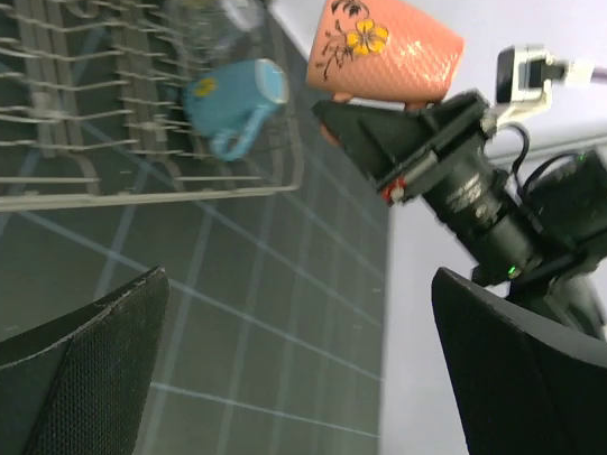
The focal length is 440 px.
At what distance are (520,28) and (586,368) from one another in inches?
33.06

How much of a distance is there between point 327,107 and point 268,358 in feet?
1.324

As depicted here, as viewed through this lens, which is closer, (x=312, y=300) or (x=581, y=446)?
(x=581, y=446)

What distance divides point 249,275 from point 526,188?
15.16 inches

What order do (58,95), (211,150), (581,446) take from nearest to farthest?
1. (581,446)
2. (58,95)
3. (211,150)

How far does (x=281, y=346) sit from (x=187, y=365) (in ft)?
0.586

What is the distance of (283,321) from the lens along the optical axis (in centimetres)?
66.1

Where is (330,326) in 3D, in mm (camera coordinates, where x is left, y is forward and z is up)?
(-47, 772, -174)

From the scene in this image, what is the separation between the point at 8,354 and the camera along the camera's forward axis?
0.265ft

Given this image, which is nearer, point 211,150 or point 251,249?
point 211,150

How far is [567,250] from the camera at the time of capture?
0.318 m

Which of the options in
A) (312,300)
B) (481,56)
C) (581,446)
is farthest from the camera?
(481,56)

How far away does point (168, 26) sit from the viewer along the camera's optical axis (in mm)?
535

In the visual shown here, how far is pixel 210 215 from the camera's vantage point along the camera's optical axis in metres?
0.563

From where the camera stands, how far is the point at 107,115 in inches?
17.82

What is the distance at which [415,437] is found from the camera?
2.962 feet

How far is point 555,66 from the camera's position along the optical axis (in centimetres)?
30.2

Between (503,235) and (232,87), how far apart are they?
0.334 m

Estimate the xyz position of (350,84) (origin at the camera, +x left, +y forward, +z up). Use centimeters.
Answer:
(-3.4, 31.5, 10.3)

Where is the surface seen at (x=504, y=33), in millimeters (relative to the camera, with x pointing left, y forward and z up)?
(-353, 762, 342)

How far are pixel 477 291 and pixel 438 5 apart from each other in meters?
0.749

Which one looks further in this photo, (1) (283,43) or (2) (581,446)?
(1) (283,43)

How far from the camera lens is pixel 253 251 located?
0.625 meters
